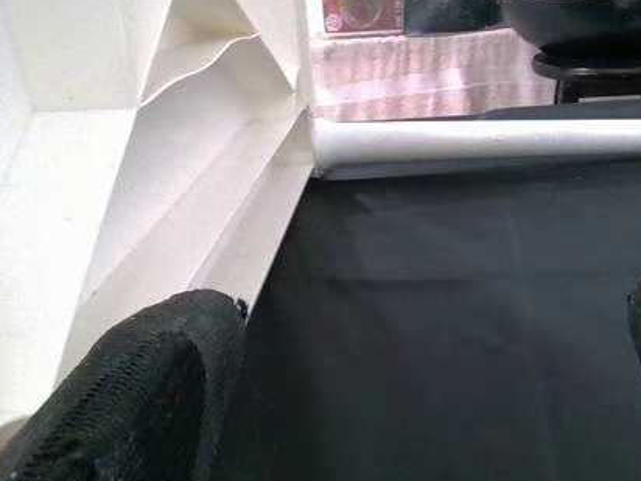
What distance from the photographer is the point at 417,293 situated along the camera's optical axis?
0.35m

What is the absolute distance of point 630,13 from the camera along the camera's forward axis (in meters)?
0.83

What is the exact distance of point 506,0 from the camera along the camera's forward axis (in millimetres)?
932

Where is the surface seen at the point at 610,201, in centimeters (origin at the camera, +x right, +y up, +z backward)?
(20.0, 2.7, -41.5)

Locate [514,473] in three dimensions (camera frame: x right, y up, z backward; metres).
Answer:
(0.070, -0.085, -0.223)

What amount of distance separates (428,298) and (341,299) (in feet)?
0.16

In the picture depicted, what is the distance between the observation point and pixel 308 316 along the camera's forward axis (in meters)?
0.34

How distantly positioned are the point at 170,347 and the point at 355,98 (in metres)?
1.17

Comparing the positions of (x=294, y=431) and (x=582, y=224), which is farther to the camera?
(x=582, y=224)

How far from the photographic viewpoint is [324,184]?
1.692 ft

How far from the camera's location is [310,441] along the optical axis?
252mm

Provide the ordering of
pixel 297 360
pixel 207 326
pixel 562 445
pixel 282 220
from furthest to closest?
1. pixel 282 220
2. pixel 297 360
3. pixel 562 445
4. pixel 207 326

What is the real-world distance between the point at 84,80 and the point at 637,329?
14.6 centimetres

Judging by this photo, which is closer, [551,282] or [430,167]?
[551,282]

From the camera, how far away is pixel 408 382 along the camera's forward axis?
0.916ft

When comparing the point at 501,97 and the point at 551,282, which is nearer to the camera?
the point at 551,282

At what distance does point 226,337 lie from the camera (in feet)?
0.31

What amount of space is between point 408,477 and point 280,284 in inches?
6.56

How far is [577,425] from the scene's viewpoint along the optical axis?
0.24 metres

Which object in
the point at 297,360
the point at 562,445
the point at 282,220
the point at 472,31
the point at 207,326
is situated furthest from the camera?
the point at 472,31

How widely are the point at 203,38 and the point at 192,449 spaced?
24.7 centimetres

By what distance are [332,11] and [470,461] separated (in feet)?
3.51

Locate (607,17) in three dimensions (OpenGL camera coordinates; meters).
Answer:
(0.403, 0.313, -0.842)
